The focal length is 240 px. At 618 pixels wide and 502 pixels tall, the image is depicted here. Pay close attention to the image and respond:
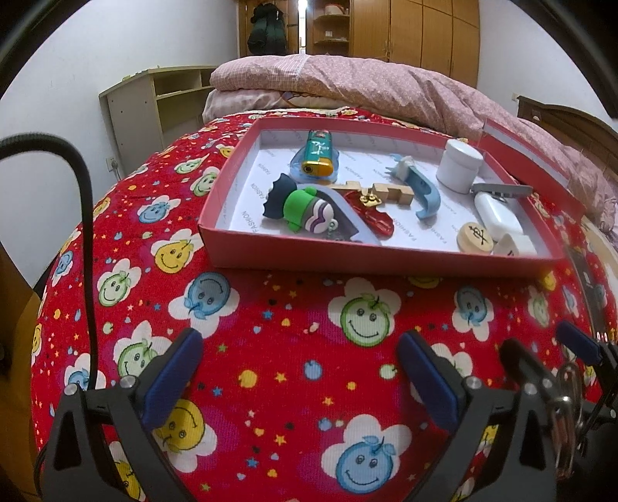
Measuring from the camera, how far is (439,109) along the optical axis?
52.9 cm

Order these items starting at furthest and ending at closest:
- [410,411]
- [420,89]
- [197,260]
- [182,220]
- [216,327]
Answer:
[420,89]
[182,220]
[197,260]
[216,327]
[410,411]

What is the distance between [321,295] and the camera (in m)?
0.12

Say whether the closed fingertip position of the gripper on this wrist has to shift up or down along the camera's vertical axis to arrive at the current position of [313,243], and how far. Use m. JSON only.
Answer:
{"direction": "up", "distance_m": 0.044}

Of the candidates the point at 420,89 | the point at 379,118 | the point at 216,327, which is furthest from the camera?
the point at 420,89

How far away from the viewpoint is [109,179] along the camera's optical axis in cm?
99.8

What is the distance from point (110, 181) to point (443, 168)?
1.55 metres

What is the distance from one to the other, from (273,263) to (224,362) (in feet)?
0.19

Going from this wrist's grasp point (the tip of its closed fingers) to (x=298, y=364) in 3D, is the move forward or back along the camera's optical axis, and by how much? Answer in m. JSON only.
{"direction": "back", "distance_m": 0.029}

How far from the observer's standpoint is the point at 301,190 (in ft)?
0.47

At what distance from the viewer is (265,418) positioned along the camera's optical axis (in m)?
0.09

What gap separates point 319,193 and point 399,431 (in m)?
0.14

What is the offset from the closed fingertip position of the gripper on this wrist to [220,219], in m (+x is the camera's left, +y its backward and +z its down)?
(0.048, -0.008, -0.062)

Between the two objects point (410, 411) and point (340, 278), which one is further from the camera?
point (340, 278)

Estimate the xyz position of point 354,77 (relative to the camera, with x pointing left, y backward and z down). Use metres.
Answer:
(-0.173, -0.550, -0.580)

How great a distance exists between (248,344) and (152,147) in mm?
1361

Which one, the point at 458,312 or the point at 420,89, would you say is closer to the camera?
the point at 458,312

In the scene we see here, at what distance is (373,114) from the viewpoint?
430 millimetres

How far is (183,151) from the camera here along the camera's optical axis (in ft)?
0.88

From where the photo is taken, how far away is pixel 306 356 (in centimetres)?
10.4

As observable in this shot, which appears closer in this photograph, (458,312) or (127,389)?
(127,389)

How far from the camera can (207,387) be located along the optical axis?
94 mm

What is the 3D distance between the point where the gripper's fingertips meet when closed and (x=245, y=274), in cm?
4.2

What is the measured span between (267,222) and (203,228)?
5.4 centimetres

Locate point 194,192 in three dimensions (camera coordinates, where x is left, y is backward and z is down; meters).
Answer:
(0.090, -0.182, -0.062)

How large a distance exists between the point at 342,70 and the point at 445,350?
0.81 m

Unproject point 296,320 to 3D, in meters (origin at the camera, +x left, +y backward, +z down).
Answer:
(0.001, -0.115, 0.028)
